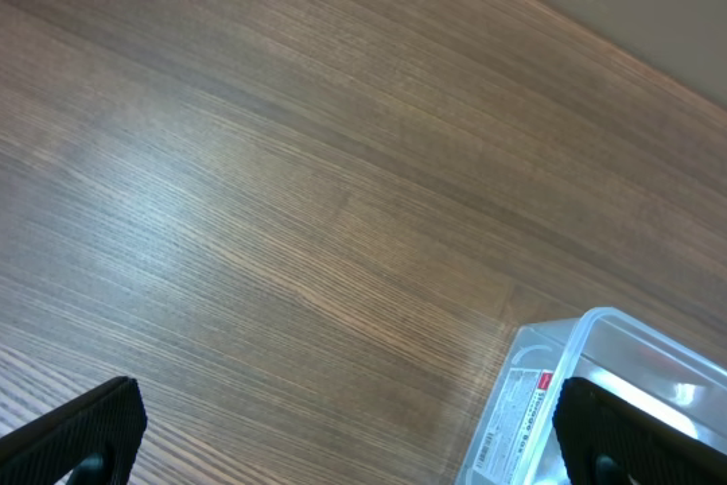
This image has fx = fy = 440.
Along the direction of approach, how far does the white label at [523, 412] lie ahead of the tips (centimeters)? A rough figure will do. Just the number. 14
to point at the white label at [523, 412] how must the gripper move in left right and up down
(Unit: centimeters) A rough figure will do. right by 11 / down by 16
